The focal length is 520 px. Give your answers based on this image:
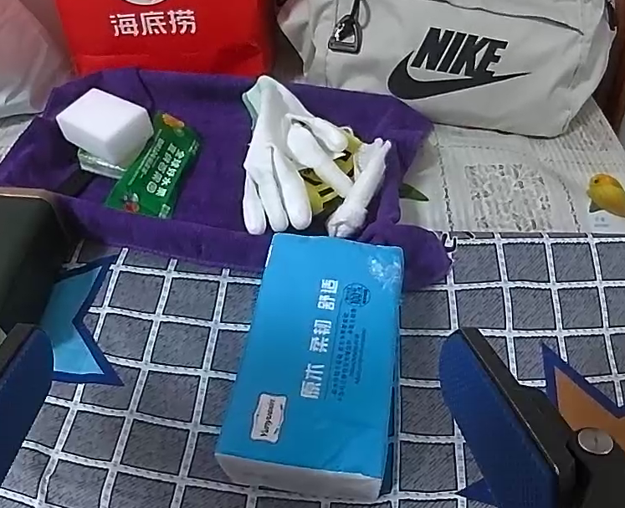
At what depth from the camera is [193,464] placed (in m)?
0.294

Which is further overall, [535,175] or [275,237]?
[535,175]

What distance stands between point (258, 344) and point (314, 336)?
0.032 m

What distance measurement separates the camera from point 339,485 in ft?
0.849

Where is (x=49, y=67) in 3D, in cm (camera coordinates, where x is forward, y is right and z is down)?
(51.2, -30.3, -21.2)

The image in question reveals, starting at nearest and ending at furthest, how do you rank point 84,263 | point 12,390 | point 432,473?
point 12,390 → point 432,473 → point 84,263

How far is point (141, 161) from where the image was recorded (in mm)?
419

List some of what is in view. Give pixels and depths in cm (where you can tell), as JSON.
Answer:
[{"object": "purple towel", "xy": [203, 221]}, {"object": "white sponge block", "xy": [101, 119], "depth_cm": 40.4}, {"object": "blue soft tissue pack", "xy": [320, 365], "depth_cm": 27.9}]

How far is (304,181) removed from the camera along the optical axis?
40.6 cm

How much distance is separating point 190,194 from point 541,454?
396 millimetres

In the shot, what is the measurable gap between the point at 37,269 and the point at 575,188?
479 millimetres

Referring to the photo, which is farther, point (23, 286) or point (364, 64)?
point (364, 64)

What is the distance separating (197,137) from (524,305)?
0.330 m

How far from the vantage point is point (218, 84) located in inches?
19.91

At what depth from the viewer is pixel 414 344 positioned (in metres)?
0.350

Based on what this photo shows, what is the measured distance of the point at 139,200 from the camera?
40.8 centimetres

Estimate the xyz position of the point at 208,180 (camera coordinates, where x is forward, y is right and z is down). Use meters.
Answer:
(0.446, -0.091, -0.065)

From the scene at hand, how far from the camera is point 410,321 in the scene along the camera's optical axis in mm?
362
